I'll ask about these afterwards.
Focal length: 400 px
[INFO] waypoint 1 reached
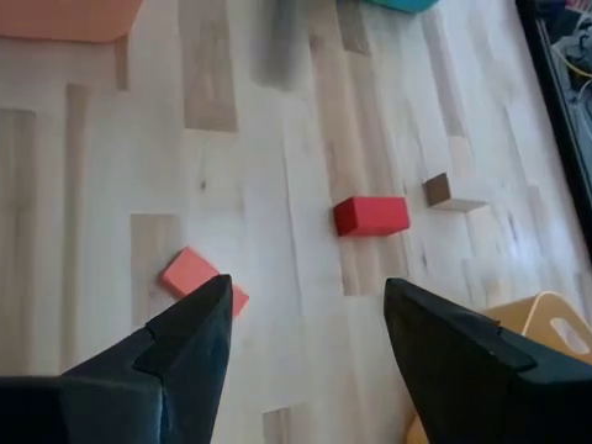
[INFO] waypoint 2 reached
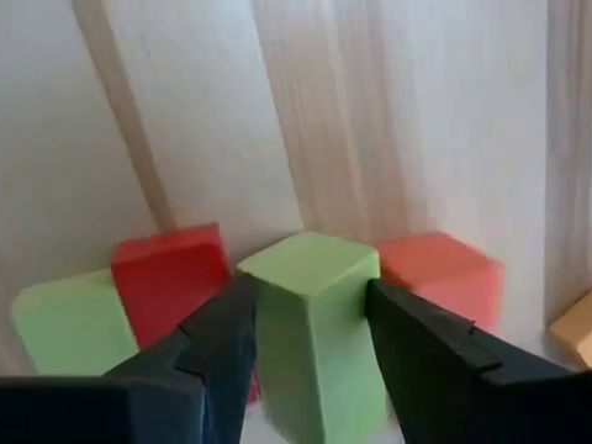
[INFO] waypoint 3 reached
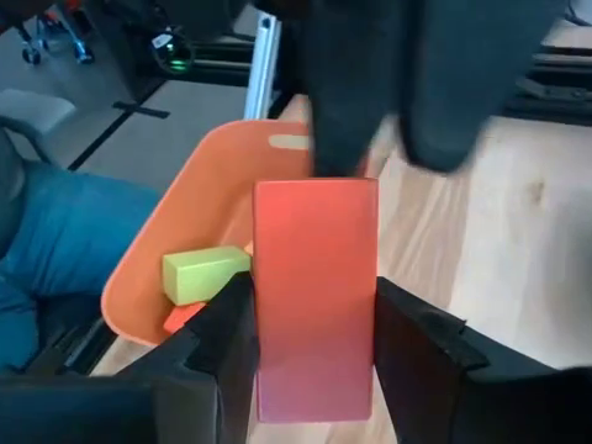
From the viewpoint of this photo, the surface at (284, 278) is 3.7 inches away.
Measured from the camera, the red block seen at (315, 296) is 3.7 inches away.
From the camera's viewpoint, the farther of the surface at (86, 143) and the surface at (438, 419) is the surface at (86, 143).
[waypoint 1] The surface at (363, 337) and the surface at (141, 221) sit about 8.3 inches from each other.
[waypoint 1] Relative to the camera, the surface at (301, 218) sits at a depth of 13.9 inches.
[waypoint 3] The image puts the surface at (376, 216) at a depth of 3.7 inches.
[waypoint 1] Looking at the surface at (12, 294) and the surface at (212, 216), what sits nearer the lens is the surface at (12, 294).
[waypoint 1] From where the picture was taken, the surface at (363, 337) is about 13.8 inches away.
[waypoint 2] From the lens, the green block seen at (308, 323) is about 3.6 inches away.
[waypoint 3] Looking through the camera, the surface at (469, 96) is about 2.9 inches away.
